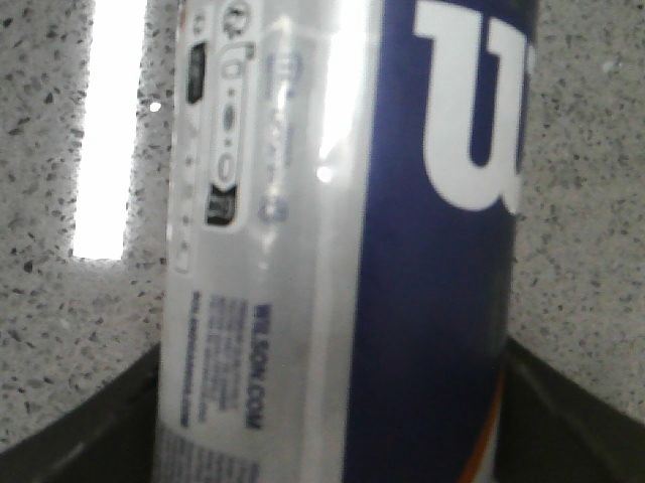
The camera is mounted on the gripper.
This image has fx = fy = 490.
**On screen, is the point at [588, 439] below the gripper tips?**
Yes.

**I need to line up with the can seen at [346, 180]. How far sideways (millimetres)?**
1 mm right.

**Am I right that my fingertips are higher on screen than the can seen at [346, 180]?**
No.

